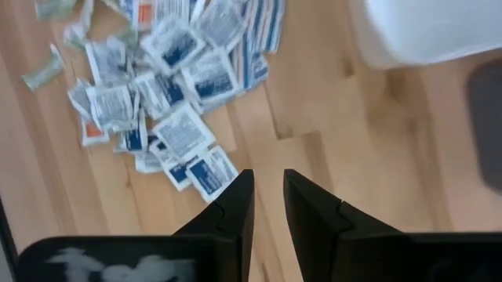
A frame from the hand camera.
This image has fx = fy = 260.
end-effector offset to the blue-printed packet seen at 175,43: Left: 3.4 inches, up: 2.2 inches, forward: 7.0 inches.
gripper lateral delta to the small white packet seen at 212,171: Left: 2.0 inches.
the small white packet seen at 212,171 forward offset from the fingertips along the tool axis: 6.0 inches.
